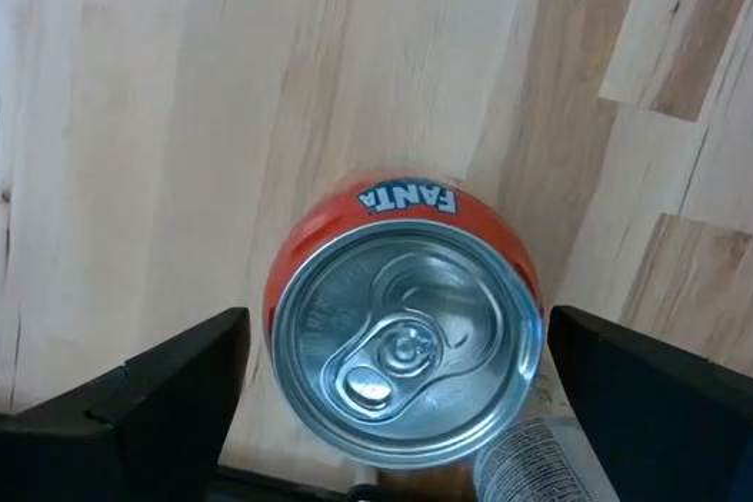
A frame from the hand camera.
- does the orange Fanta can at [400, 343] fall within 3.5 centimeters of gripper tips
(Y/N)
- Y
